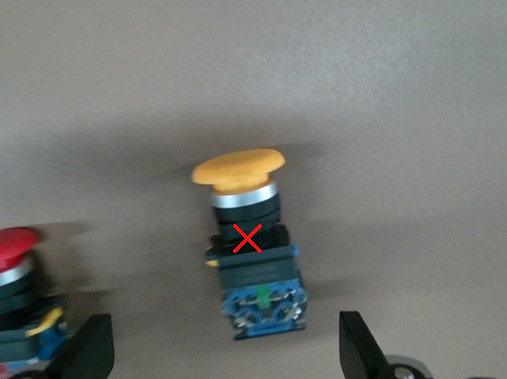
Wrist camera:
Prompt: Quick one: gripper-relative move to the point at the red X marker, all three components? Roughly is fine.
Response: 9mm right / 33mm up / 9mm forward.

